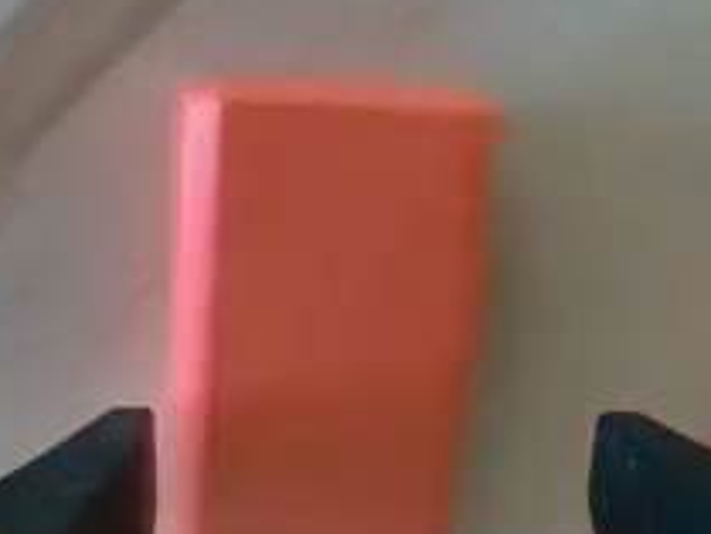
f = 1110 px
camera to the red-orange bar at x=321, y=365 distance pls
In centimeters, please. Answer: 11.4 centimeters.
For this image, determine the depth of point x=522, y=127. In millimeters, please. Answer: 126 millimeters.
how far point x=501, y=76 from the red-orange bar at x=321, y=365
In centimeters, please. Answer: 3.8 centimeters.
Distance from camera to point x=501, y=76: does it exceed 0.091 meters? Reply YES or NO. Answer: YES.
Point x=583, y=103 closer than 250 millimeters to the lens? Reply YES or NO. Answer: YES.
